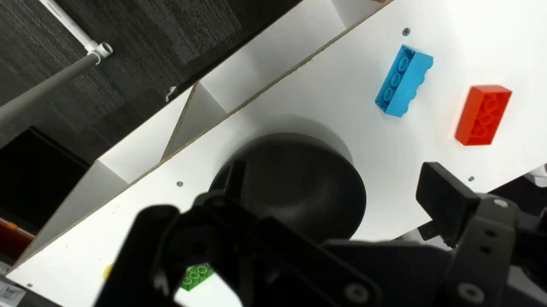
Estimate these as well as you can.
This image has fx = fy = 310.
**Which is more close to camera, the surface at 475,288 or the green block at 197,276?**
the surface at 475,288

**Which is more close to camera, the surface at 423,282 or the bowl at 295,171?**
the surface at 423,282

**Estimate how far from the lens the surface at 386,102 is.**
33.8 centimetres

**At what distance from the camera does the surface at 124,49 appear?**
108.5 centimetres

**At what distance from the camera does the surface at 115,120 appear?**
122.9 centimetres

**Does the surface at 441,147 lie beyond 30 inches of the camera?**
no

